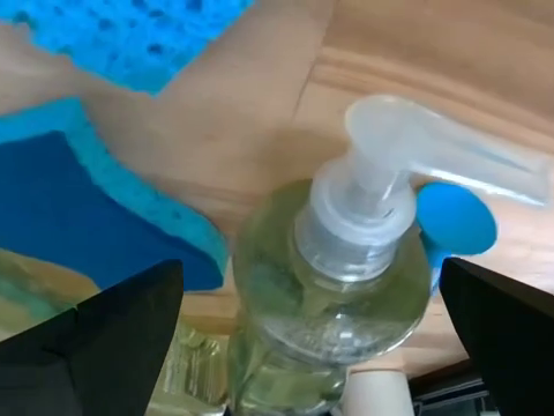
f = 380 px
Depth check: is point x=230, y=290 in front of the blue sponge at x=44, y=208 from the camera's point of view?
no
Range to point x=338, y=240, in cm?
9.7cm
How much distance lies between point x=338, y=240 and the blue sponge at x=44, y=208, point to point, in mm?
100mm
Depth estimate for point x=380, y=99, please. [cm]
10.9cm
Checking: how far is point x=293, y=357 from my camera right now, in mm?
120mm
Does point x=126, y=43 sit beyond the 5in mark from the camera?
no
